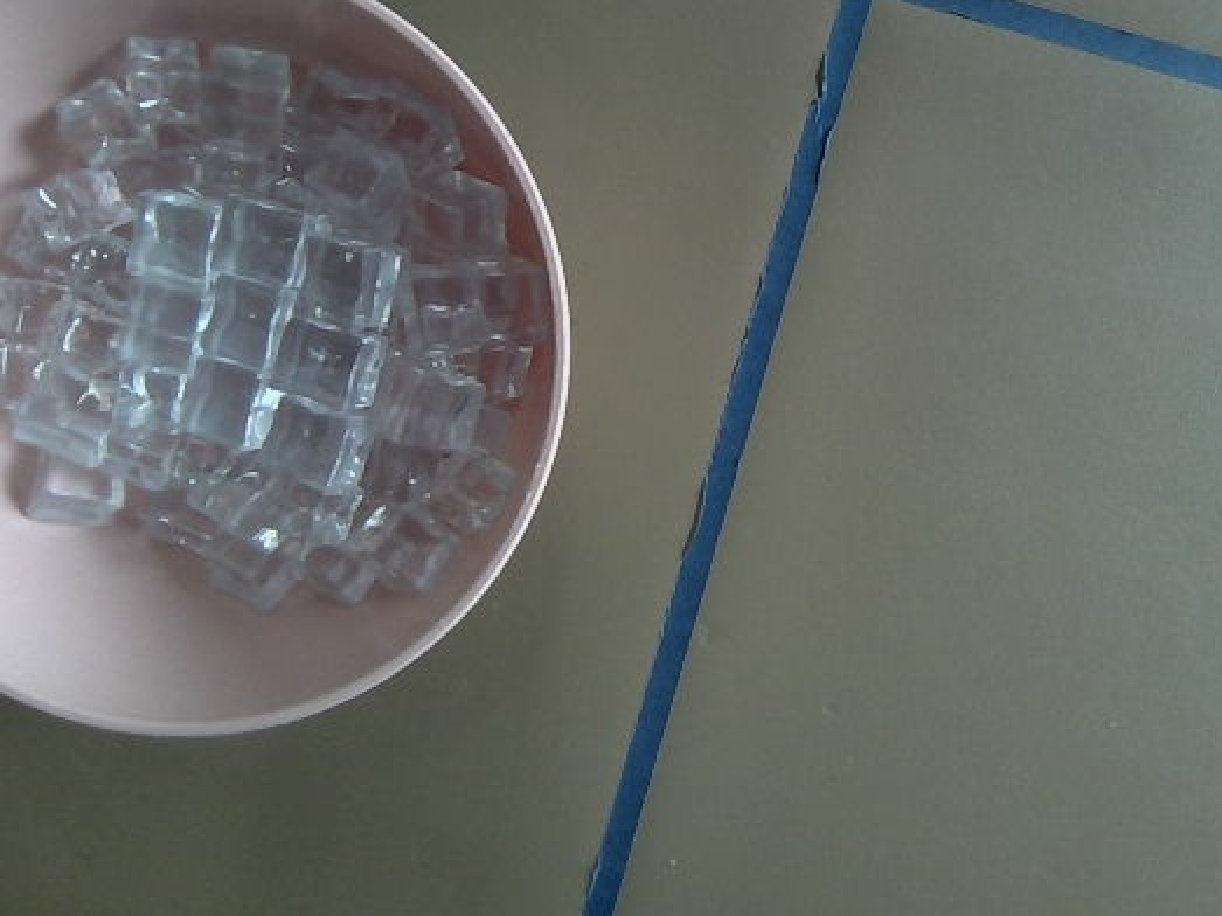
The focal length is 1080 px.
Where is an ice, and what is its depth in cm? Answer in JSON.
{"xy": [80, 496], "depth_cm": 32.5}
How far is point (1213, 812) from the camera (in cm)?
37.1
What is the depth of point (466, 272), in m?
0.315
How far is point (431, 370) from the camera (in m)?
0.316
